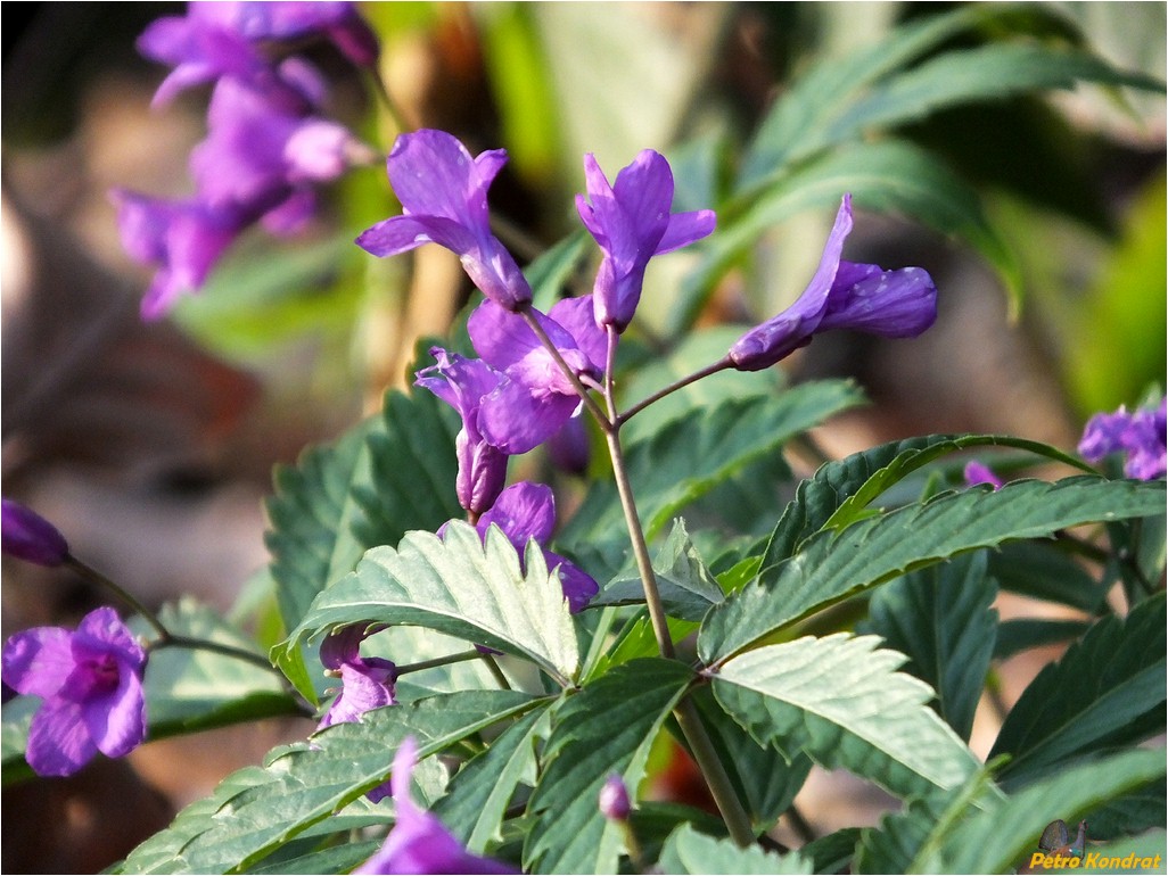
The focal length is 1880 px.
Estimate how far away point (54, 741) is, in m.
0.205
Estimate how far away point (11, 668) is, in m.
0.203
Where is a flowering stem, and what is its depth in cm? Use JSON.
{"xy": [567, 369], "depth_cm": 17.6}
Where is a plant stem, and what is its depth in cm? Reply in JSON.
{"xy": [674, 388], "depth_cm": 17.0}
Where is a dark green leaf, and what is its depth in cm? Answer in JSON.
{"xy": [845, 712], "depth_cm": 16.2}
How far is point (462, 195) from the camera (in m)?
0.181
